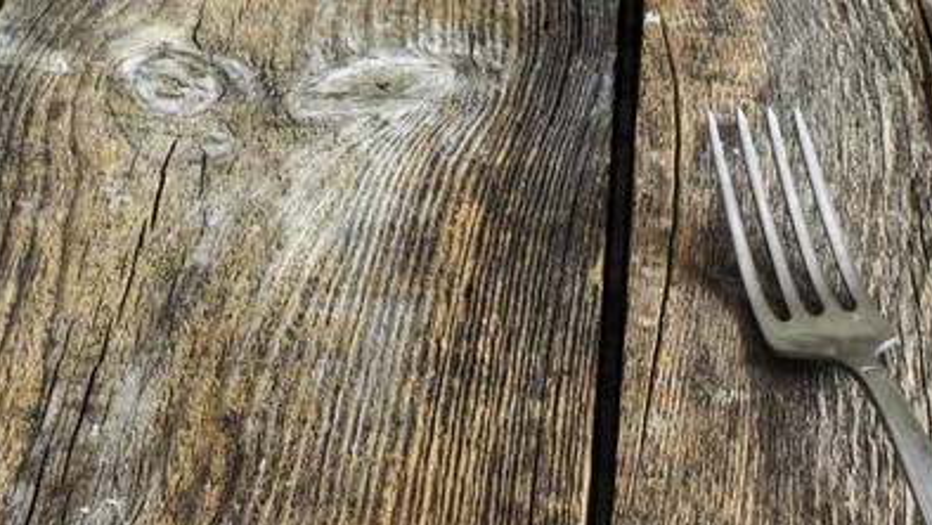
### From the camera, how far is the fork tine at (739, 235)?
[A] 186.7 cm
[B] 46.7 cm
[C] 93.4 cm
[B] 46.7 cm

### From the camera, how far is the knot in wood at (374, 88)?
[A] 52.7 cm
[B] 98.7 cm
[A] 52.7 cm

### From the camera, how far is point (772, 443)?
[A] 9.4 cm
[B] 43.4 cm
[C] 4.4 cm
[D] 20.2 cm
[B] 43.4 cm

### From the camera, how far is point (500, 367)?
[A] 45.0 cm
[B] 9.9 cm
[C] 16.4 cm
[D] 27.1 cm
[A] 45.0 cm

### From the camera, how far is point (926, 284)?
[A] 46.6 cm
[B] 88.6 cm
[A] 46.6 cm

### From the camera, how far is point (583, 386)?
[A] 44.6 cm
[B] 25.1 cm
[A] 44.6 cm

